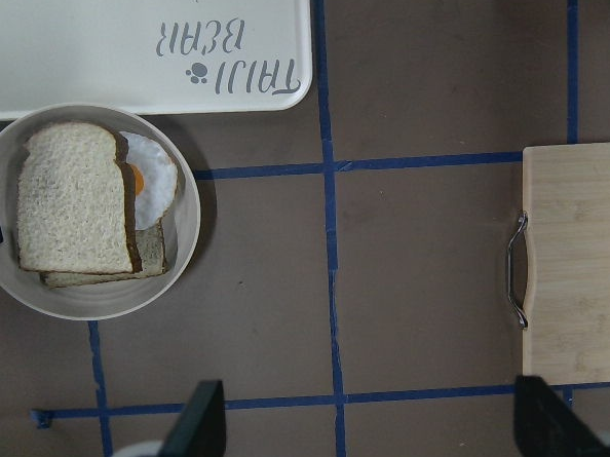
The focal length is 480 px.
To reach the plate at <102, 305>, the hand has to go left.
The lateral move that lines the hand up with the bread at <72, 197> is 24.6 centimeters left.
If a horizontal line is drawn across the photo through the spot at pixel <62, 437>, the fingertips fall above it.
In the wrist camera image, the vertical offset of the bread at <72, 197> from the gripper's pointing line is 4.5 centimeters up.
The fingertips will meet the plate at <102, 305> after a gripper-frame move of 23.1 centimeters left, 5.9 centimeters down and 29.0 centimeters forward.
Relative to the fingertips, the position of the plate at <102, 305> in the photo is higher.
